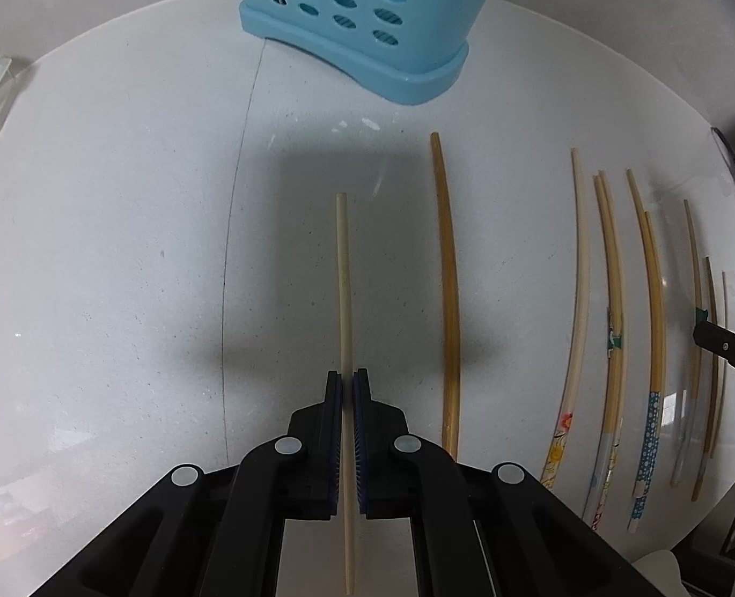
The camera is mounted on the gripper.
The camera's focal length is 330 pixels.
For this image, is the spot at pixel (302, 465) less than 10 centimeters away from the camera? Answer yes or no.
Yes.
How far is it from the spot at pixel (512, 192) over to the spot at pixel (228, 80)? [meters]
0.18 meters.
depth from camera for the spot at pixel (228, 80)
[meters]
0.16 meters.
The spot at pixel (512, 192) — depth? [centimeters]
17 centimeters.
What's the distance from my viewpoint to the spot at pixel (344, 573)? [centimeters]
13 centimeters.
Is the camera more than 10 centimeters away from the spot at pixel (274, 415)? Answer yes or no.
Yes.
